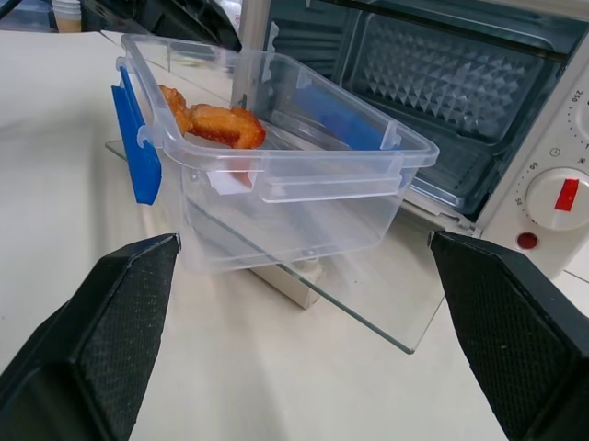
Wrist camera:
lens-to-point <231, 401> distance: 15.9 cm
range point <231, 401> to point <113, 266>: 11.3 cm
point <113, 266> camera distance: 7.2 cm
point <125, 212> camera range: 25.8 cm
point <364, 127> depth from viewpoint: 28.1 cm
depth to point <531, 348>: 6.2 cm
